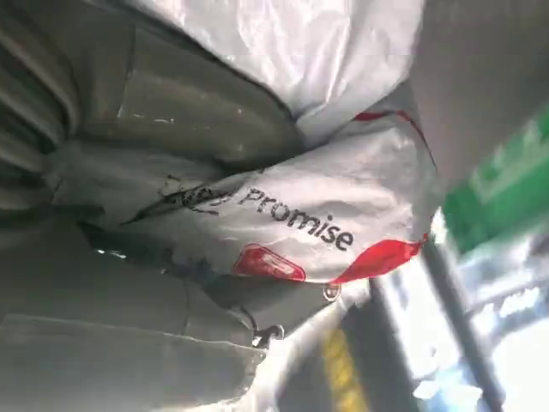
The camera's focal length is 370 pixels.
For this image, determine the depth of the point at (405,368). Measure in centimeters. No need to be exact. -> ~39 centimeters
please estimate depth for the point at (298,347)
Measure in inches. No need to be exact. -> ~15 inches
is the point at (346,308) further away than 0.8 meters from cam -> No
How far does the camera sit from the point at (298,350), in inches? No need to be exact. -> ~15 inches
